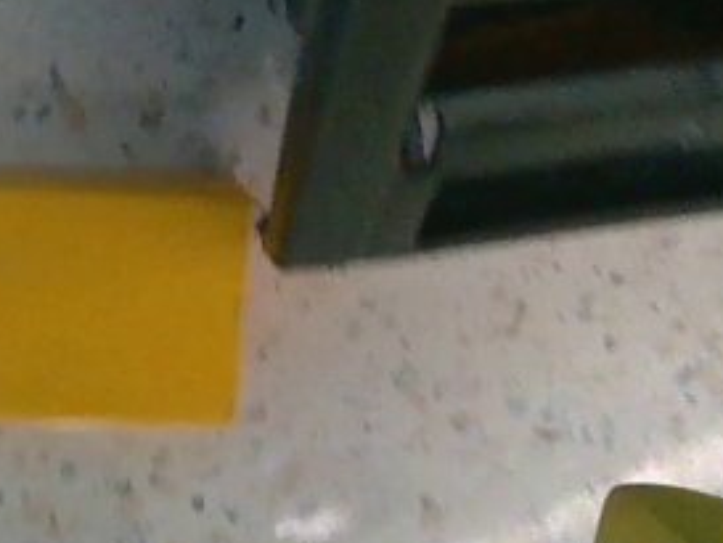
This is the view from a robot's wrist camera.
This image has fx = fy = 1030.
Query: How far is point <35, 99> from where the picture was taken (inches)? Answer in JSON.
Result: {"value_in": 5.3}
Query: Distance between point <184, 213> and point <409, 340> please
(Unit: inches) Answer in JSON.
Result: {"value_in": 1.8}
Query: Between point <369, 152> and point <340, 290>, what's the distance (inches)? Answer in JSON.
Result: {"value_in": 2.3}
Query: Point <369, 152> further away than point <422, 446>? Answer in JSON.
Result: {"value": false}
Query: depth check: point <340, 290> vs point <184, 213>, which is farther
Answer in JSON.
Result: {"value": "point <340, 290>"}
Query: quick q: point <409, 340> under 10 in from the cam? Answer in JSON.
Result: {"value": true}
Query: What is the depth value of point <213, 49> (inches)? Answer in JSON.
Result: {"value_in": 5.4}
